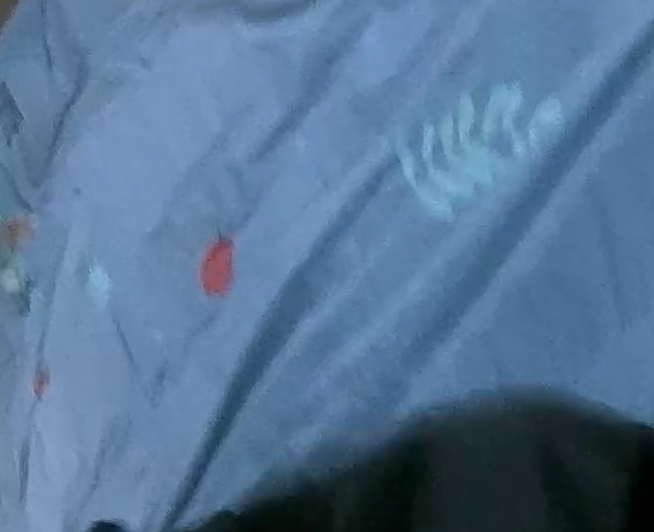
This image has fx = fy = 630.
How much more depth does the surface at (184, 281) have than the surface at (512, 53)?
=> The distance from the camera to the surface at (184, 281) exceeds that to the surface at (512, 53) by 18.0 centimeters.
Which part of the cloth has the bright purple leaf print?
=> None; the leaf print is pale teal.
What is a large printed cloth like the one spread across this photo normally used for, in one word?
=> Covering
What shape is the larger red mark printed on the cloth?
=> A rounded oval
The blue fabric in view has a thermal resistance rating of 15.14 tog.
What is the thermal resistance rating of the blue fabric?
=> The blue fabric's thermal resistance rating is 15.14 tog.
